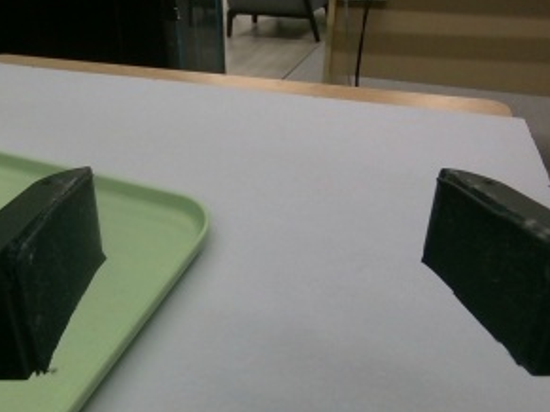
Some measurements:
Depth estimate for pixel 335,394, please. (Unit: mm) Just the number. 171
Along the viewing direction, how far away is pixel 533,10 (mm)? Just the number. 1226
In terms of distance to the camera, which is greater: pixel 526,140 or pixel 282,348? pixel 526,140
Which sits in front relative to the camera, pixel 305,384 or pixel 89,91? pixel 305,384
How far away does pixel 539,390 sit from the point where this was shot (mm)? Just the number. 175
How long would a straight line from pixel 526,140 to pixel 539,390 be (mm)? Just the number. 243
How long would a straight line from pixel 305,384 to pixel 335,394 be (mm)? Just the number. 13
